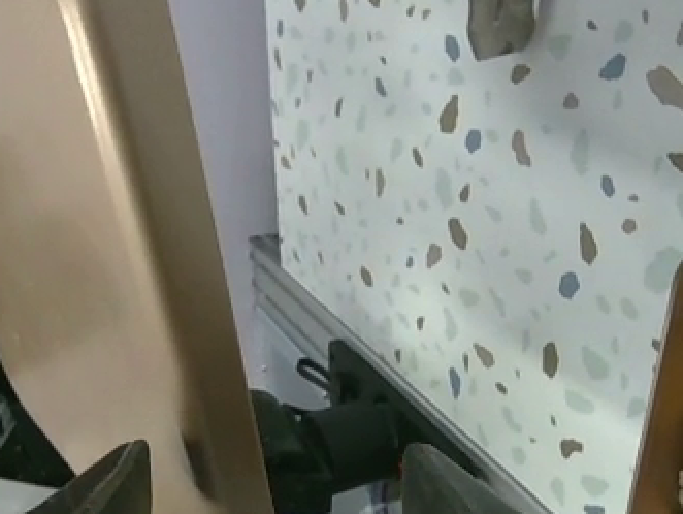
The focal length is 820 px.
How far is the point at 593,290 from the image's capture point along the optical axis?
390 mm

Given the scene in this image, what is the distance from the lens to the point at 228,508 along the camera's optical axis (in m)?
0.144

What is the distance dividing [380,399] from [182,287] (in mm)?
486

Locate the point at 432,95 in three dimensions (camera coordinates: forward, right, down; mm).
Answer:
(486, 51, -91)

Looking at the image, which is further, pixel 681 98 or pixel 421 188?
pixel 421 188

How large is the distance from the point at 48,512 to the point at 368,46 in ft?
1.566

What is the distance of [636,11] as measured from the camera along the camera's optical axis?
34.1cm

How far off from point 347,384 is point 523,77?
1.018 ft

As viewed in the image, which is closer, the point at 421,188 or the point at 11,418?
the point at 11,418

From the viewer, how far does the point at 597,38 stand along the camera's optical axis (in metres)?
0.363

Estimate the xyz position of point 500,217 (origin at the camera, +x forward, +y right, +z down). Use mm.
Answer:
(447, 84, -20)

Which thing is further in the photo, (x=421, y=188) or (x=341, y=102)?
(x=341, y=102)

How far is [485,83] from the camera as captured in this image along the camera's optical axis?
0.438 m

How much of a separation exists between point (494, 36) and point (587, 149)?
72 millimetres

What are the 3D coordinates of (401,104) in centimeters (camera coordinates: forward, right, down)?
(52.0, 3.6, -9.3)

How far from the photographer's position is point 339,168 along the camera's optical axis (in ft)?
2.026

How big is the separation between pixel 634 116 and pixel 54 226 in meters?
0.268

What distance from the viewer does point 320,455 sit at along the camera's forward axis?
1.794ft

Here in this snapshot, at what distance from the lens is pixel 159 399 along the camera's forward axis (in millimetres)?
142

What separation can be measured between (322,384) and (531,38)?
39.1 centimetres

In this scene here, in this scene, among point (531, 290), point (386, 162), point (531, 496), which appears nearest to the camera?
point (531, 290)

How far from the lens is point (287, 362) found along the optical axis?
31.44 inches

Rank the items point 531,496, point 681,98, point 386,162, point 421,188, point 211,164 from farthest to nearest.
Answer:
point 211,164 → point 386,162 → point 421,188 → point 531,496 → point 681,98
